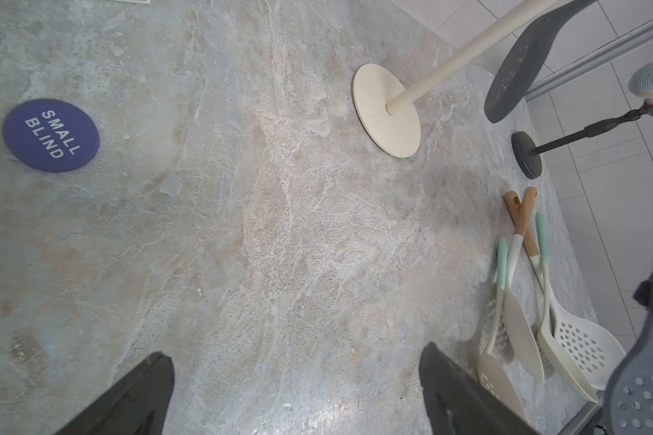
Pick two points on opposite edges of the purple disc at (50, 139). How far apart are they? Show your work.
Actual size: about 4.8 cm
Edges: (50, 99), (50, 171)
Apparent size = 171 - 99 = 72 px
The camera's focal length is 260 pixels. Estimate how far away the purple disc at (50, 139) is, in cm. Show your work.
Depth = focal length * actual size / apparent size = 260 * 4.8 / 72 = 17.3 cm
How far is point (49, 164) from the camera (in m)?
0.168
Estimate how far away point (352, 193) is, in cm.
30.6
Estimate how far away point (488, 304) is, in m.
0.401
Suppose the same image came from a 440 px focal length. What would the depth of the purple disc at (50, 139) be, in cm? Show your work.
Depth = focal length * actual size / apparent size = 440 * 4.8 / 72 = 29.3 cm
